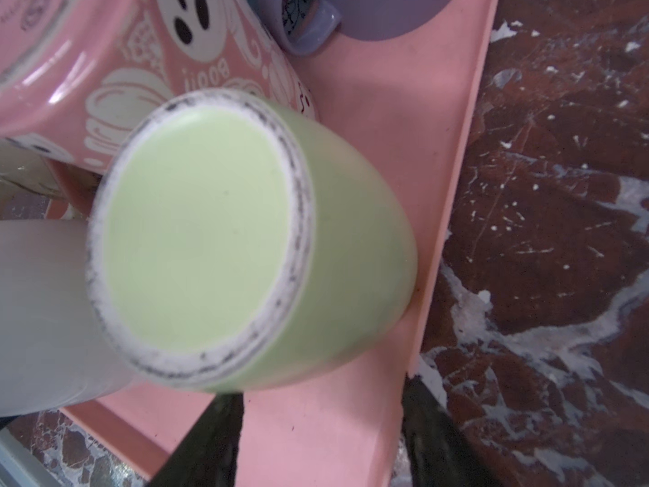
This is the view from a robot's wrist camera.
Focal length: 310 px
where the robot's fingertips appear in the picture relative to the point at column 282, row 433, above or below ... Above.
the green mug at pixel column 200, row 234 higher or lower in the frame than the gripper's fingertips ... Higher.
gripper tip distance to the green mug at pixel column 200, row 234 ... 6.2 cm.
